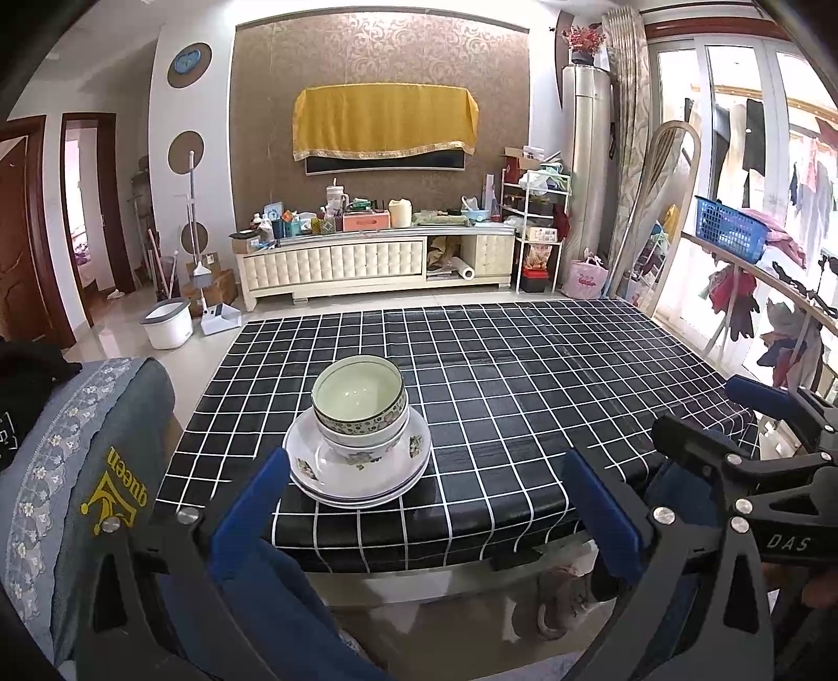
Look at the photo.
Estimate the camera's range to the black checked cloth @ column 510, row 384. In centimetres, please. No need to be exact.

It's 55 centimetres away.

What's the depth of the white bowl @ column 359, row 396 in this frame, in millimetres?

351 millimetres or so.

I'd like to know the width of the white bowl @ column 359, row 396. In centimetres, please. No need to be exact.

10 centimetres

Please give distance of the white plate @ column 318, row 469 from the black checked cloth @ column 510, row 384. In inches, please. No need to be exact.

Just about 14 inches.

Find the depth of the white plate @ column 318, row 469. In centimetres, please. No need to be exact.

36 centimetres from the camera.

